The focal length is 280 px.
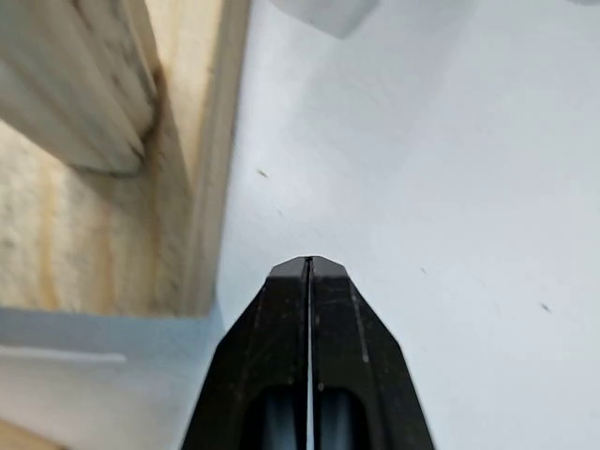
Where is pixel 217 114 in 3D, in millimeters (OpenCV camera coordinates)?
(-32, -47, 102)

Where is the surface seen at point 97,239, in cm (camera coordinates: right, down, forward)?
(-6.3, -0.2, 8.6)

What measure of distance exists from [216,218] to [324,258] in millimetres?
40

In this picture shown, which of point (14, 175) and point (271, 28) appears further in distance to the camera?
point (271, 28)

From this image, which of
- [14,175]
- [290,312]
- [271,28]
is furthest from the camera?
[271,28]

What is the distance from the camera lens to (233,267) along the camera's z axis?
0.093 m

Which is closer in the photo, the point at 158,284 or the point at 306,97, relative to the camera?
the point at 158,284

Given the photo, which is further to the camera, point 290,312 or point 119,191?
point 119,191

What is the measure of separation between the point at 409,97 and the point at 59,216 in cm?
13.1

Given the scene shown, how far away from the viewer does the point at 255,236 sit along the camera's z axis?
3.83 inches

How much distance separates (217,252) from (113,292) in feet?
0.102

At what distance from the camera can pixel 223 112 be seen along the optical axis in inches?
4.09

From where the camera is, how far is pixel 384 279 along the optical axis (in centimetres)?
9.8

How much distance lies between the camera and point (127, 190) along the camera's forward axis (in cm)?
9.0

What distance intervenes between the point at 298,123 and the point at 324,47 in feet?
0.122

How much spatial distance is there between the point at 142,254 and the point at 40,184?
0.128 feet

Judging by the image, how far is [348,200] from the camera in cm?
10.4

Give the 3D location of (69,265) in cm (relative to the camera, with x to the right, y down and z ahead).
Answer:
(-7.0, 0.6, 8.4)

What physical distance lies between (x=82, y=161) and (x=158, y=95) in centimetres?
3.3

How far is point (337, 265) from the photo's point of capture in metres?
0.093

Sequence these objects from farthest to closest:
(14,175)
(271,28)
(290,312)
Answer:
(271,28), (14,175), (290,312)

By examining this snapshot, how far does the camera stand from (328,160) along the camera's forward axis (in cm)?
10.7

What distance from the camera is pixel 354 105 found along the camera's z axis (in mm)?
113
